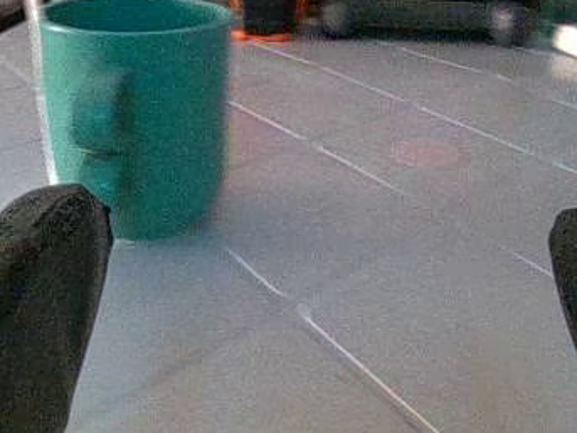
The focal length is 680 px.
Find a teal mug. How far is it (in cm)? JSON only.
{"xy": [133, 64], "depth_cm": 24.6}
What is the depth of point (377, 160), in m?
0.39
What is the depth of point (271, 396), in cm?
21.2
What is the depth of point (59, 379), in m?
0.08
